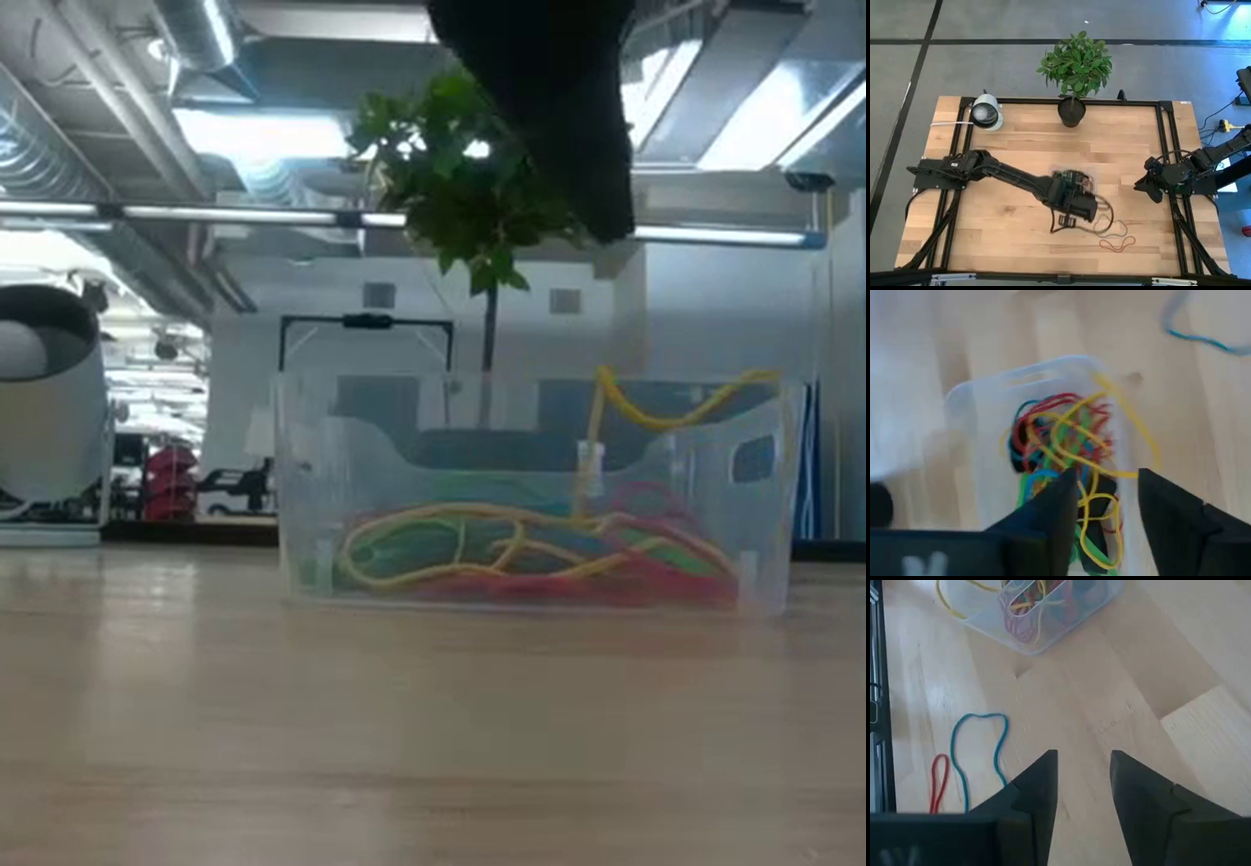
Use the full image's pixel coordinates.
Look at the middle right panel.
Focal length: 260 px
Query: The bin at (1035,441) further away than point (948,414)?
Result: no
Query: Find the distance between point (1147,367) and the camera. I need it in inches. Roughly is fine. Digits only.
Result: 9
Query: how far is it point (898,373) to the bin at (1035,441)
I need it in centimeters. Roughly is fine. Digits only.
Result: 25
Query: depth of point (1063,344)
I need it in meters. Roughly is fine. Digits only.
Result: 0.25
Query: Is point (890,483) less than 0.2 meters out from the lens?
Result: no
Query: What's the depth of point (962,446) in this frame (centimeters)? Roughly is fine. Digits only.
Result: 31
